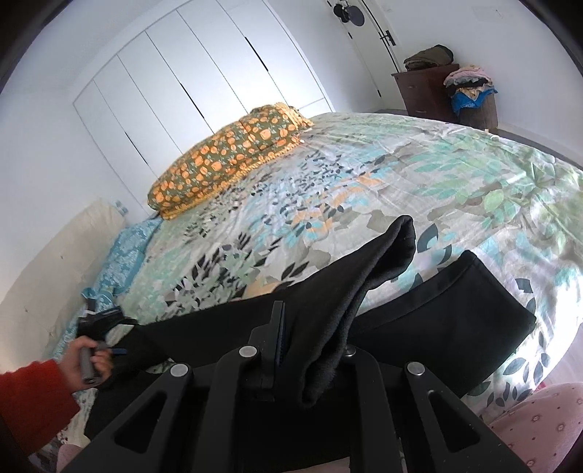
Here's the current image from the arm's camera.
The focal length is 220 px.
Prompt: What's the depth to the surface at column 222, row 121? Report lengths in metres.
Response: ~1.925 metres

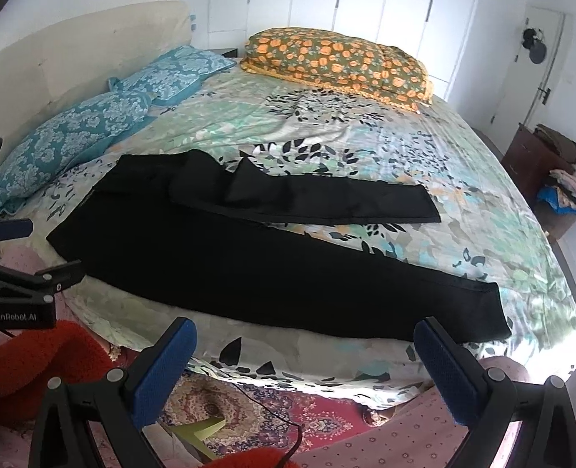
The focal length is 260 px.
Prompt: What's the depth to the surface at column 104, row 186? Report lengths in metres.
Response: ~0.513 metres

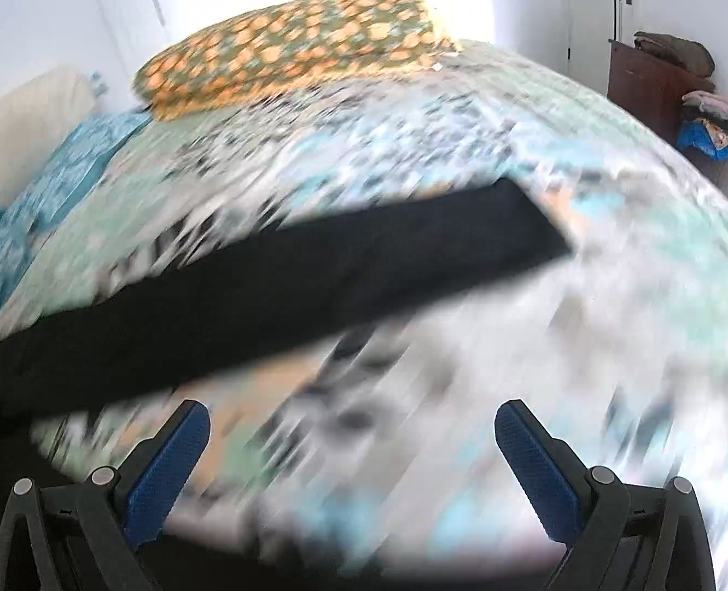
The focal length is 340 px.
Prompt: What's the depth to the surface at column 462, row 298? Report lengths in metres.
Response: ~0.266 metres

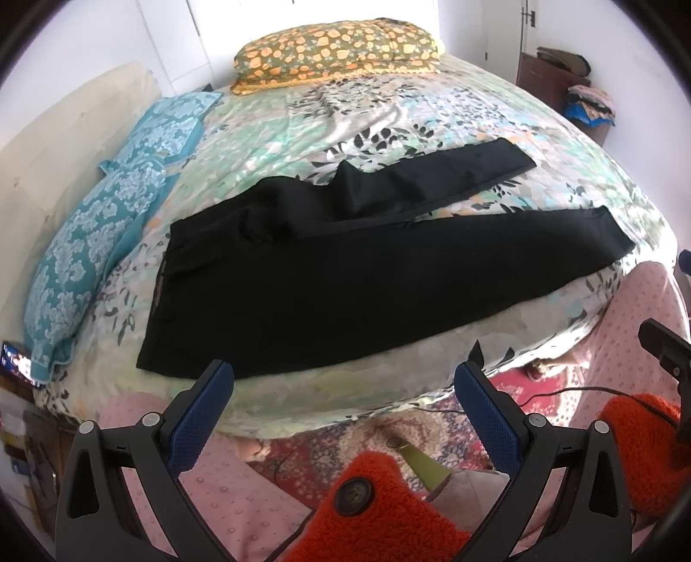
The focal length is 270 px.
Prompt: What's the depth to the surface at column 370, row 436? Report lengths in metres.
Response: ~0.639 metres

